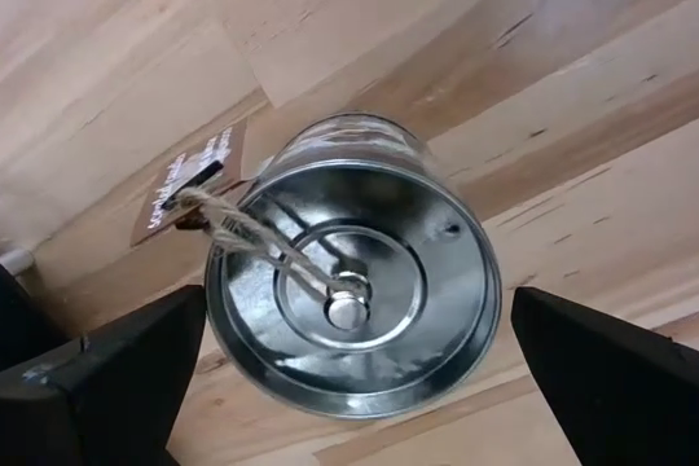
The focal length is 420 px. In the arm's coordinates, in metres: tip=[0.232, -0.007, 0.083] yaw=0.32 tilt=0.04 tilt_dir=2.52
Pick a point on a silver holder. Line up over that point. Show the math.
Silver holder: pixel (352, 300)
Where the gripper would land: (357, 309)
Offset right in the picture ~ -0.002 m
Offset up in the picture ~ 0.005 m
Picture right, in the arm's axes = (cos(yaw), sin(yaw)) = (cos(0.32), sin(0.32)) = (0.949, 0.315)
Picture up, in the arm's axes = (-sin(yaw), cos(yaw)) = (-0.315, 0.949)
Move = offset right * picture right + offset up * picture up = -0.002 * (0.949, 0.315) + 0.005 * (-0.315, 0.949) = (-0.003, 0.004) m
New position = tip + move = (0.232, -0.007) + (-0.003, 0.004) = (0.229, -0.003) m
Distance to move = sqrt((-0.003)**2 + 0.004**2) = 0.005 m
Lined up already (within 0.02 m)? 0.005 < 0.02, so yes
